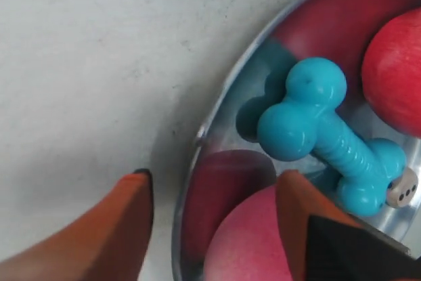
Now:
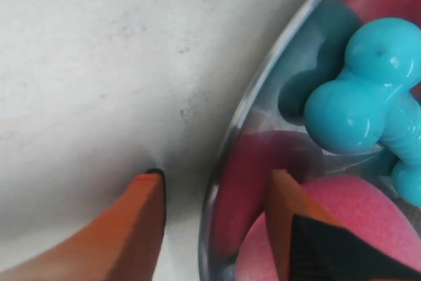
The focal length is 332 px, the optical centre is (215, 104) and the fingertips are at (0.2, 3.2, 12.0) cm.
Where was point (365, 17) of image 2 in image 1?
[299, 57]
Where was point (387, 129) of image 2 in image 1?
[320, 141]
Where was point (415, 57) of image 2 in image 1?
[334, 84]
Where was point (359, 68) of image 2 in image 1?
[295, 93]
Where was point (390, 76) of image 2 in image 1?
[317, 98]
